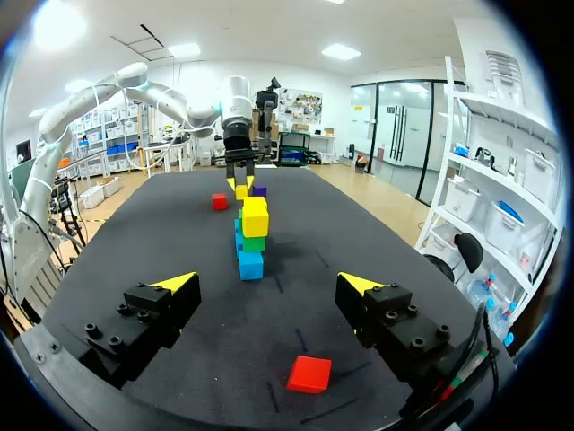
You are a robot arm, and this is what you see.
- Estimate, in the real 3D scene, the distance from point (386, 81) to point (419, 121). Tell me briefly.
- It's about 1.27m.
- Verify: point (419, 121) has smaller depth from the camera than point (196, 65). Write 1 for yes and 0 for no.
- 1
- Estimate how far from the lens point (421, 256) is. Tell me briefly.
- It's roughly 0.29m from the lens.
